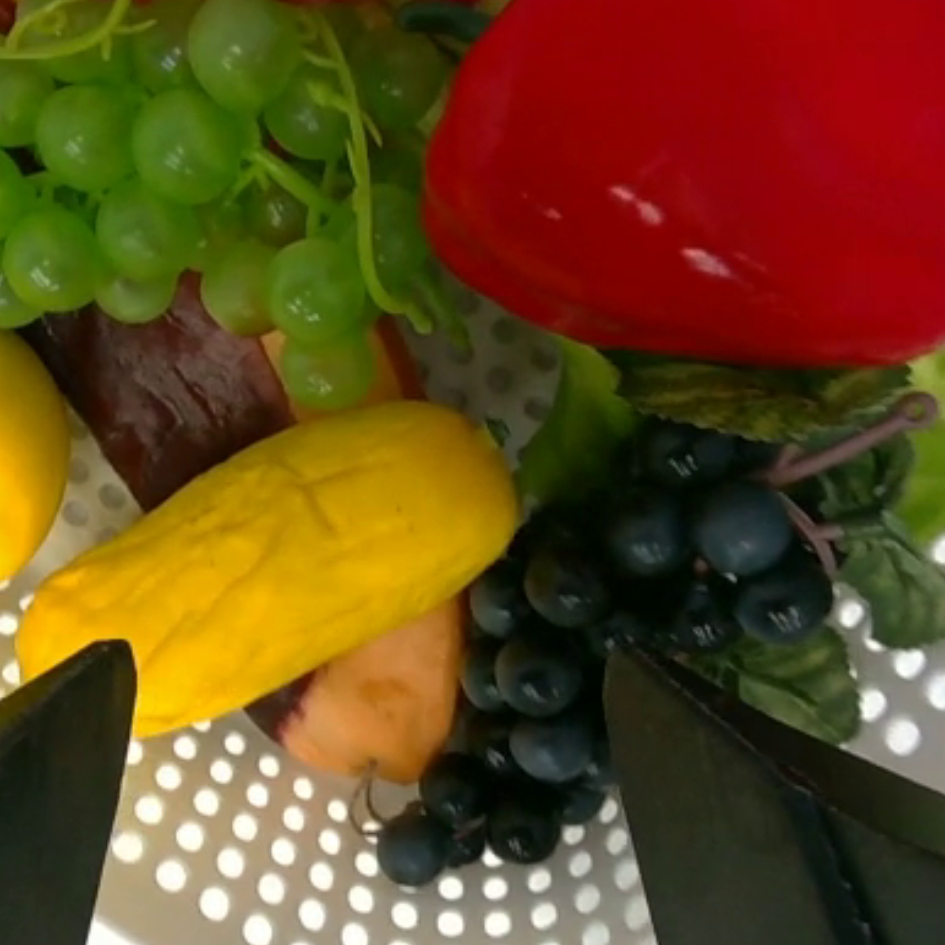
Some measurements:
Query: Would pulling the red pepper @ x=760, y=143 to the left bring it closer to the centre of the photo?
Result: yes
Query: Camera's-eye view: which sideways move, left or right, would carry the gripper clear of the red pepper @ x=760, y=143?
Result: left
